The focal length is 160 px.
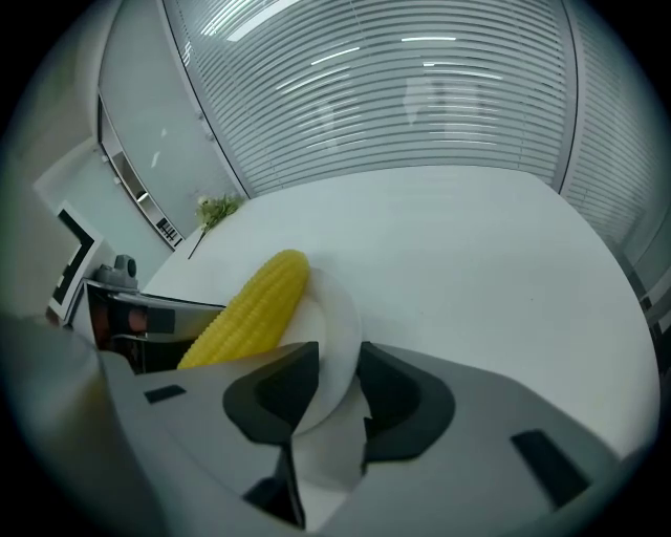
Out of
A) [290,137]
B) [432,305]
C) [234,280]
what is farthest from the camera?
[290,137]

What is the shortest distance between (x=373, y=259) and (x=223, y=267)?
254 mm

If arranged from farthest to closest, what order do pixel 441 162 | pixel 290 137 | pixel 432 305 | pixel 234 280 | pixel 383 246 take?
pixel 290 137 → pixel 441 162 → pixel 234 280 → pixel 383 246 → pixel 432 305

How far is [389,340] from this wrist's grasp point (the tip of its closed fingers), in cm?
4.6

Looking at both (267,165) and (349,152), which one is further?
(267,165)

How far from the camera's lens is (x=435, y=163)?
340mm

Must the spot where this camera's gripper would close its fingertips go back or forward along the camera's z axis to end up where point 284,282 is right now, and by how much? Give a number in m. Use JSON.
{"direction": "forward", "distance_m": 0.025}

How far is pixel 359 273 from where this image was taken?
16.1 centimetres

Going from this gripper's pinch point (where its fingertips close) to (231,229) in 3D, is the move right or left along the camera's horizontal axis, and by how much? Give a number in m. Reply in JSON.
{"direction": "left", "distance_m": 0.282}

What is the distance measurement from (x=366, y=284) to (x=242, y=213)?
492 mm

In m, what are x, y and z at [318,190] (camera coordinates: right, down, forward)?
(-0.047, -0.199, 0.391)

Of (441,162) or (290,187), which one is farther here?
(290,187)

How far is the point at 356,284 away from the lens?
151 mm

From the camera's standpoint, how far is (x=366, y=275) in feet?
0.513

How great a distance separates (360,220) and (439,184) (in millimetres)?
195

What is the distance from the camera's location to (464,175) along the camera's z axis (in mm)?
266

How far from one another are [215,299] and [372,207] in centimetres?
28.3

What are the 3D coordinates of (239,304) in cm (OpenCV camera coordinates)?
(-7.7, 3.1, 11.4)

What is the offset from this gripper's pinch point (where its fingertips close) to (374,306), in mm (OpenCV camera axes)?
(40, -19, 23)

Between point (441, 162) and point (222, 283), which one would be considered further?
point (441, 162)

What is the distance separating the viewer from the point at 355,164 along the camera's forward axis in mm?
411

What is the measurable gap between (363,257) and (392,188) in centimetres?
20.4

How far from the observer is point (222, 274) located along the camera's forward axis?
23.4cm

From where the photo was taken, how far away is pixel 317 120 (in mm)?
339

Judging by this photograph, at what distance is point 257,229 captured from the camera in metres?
0.321

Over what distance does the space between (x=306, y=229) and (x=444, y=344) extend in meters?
0.238

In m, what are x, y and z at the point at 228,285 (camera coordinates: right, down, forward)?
(-0.160, 0.029, 0.207)
